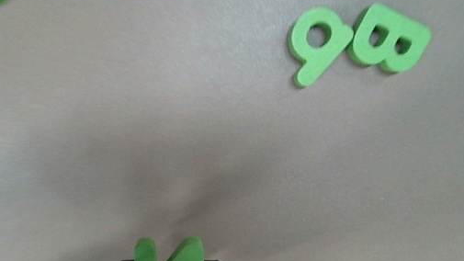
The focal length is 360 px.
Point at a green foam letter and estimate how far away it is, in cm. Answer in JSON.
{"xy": [404, 38], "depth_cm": 15.6}
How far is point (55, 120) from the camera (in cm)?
17.5
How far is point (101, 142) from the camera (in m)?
0.175
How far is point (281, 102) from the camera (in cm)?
17.0
